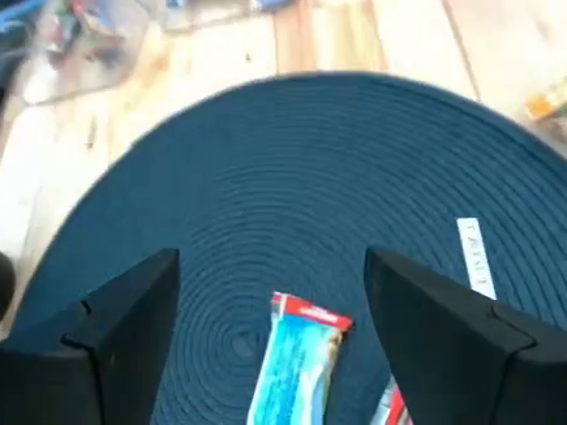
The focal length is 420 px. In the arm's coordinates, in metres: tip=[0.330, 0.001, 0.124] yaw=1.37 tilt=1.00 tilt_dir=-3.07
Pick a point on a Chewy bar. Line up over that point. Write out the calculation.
Chewy bar: at (306, 327)
Where the gripper would land: (357, 368)
Error right in the picture ~ -0.020 m
Error up in the picture ~ 0.018 m
Picture right, in the arm's axes = (cos(yaw), sin(yaw)) = (cos(1.37), sin(1.37)) = (0.199, 0.980)
Picture up, in the arm's axes = (-sin(yaw), cos(yaw)) = (-0.980, 0.199)
Move = error right * picture right + error up * picture up = -0.020 * (0.199, 0.980) + 0.018 * (-0.980, 0.199) = (-0.022, -0.016) m
New position = tip + move = (0.330, 0.001) + (-0.022, -0.016) = (0.308, -0.015) m
Distance to move = sqrt((-0.022)**2 + (-0.016)**2) = 0.027 m
Lined up before moving (within 0.02 m)? 0.027 >= 0.02, so no
